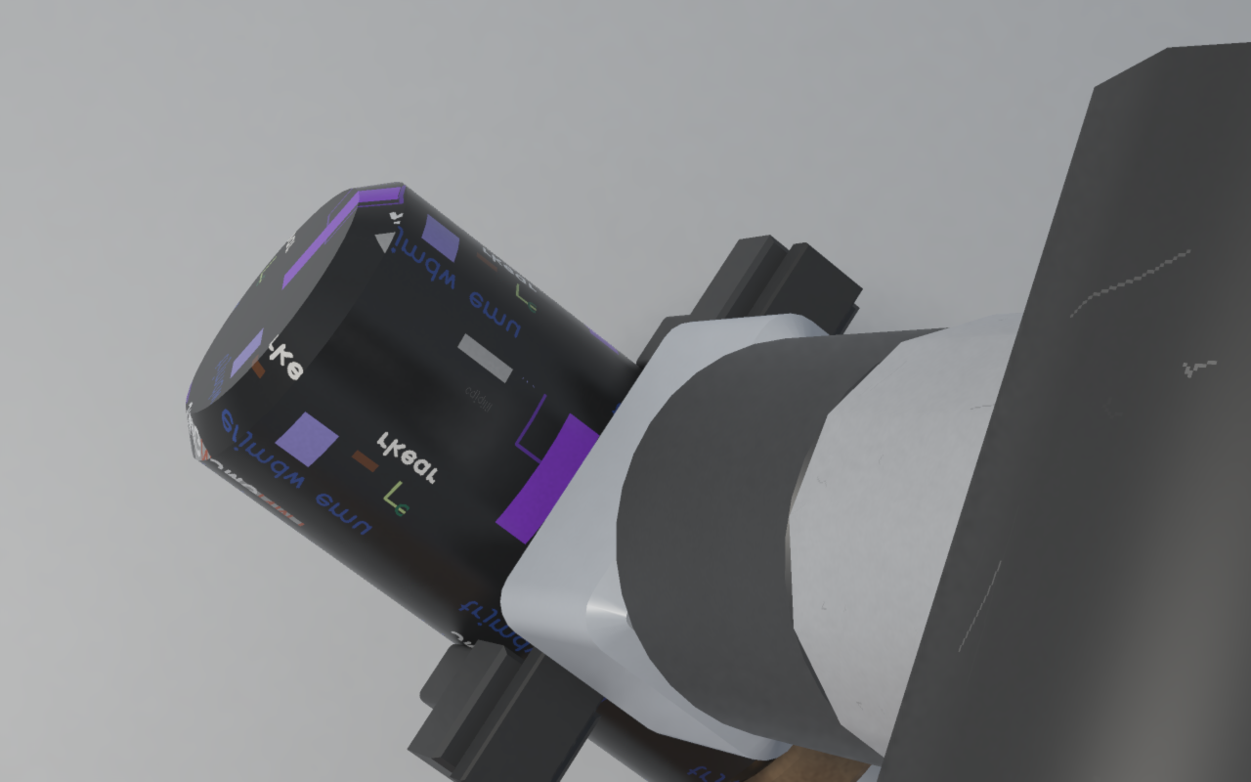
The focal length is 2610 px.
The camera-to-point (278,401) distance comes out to 0.442 m.
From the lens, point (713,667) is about 0.366 m away.
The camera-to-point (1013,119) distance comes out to 0.645 m.
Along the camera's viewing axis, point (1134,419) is 0.255 m out.
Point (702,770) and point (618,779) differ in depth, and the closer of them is point (702,770).
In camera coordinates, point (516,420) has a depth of 0.453 m.
